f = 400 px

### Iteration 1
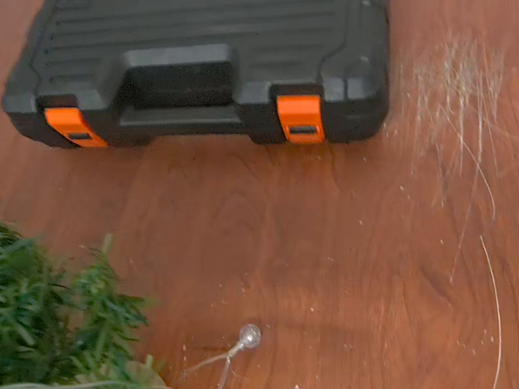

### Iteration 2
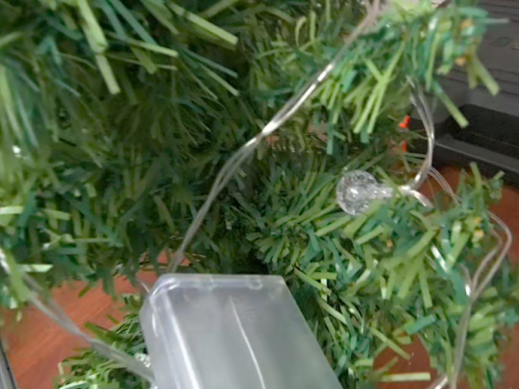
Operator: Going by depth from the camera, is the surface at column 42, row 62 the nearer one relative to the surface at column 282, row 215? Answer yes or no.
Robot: Yes.
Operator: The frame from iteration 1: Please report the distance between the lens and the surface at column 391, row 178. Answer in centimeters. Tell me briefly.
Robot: Its depth is about 35.2 cm.
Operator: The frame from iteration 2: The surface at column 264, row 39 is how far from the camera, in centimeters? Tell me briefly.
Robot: That's 13.3 cm.
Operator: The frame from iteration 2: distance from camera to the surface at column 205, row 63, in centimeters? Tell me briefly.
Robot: 12.3 cm, roughly.
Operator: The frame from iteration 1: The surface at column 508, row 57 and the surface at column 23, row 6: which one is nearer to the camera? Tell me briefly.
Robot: The surface at column 508, row 57 is the nearer one.
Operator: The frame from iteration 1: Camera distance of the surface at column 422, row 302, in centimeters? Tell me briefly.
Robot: That's 30.3 cm.
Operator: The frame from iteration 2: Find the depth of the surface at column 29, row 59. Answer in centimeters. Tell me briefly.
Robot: 9.6 cm.
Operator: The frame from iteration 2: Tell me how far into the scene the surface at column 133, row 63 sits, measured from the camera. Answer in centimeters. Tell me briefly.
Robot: 11.0 cm.
